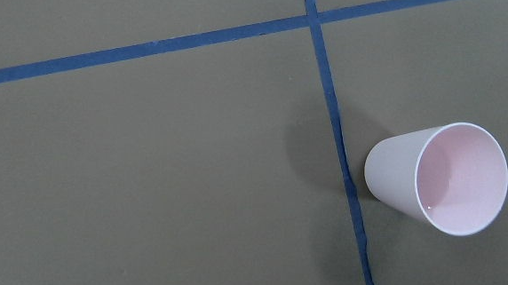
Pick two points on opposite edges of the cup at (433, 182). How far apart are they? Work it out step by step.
Physical span ≈ 7.6 cm
Opposite edges: (416, 218), (463, 122)
Apparent span = sqrt((463 - 416)^2 + (218 - 122)^2) = 107 px
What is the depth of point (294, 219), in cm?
34.8
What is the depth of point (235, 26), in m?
0.336
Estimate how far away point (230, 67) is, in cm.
33.5
